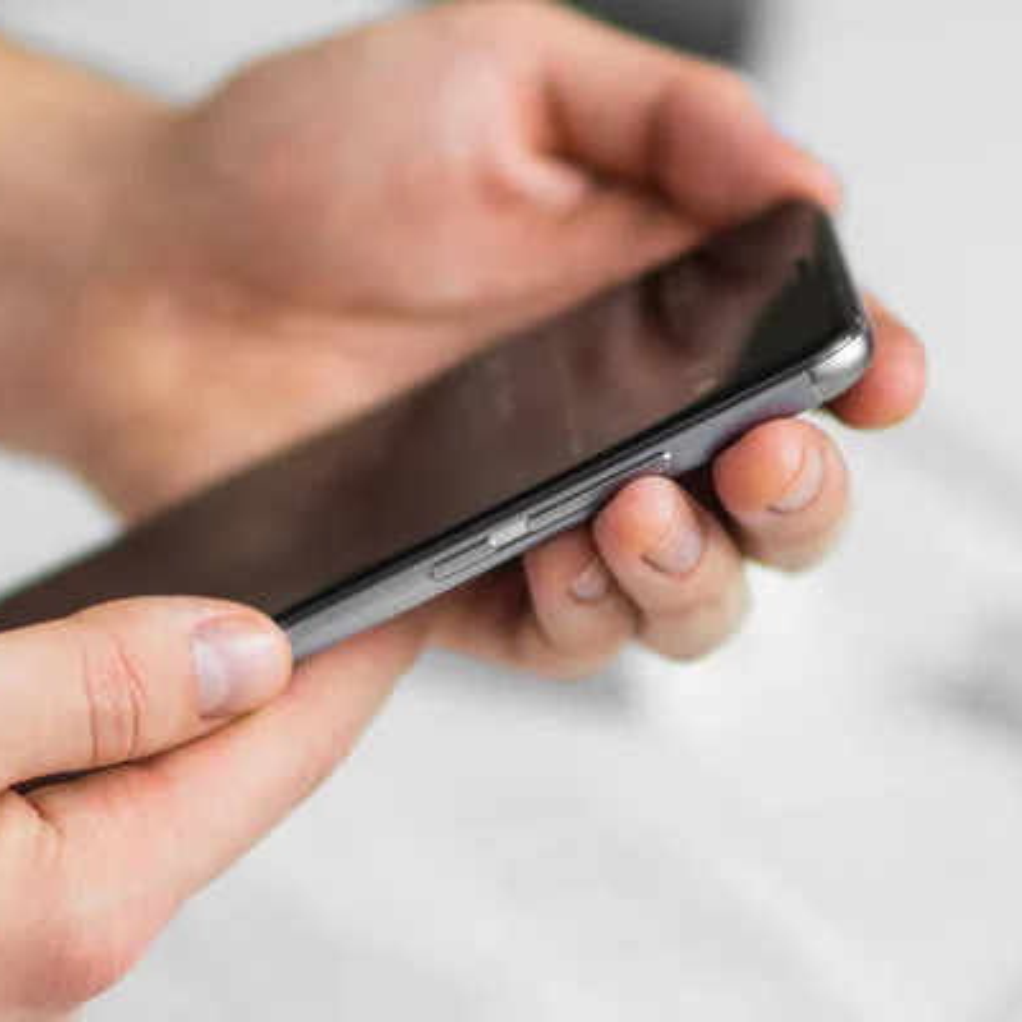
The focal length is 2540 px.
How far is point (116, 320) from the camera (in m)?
0.448
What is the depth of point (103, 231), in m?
0.453
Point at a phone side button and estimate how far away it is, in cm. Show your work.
Pixel: (596, 494)
Opposite edges: (527, 530), (673, 456)
Size in pixels = √((673 − 527)² + (530 − 456)²) = 164 px
Physical size ≈ 2.1 cm
Distance = focal length × physical size / size in pixels = 2540 × 2.1 / 164 = 32.5 cm
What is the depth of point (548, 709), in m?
0.428
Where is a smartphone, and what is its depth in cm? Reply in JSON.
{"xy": [499, 443], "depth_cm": 35.1}
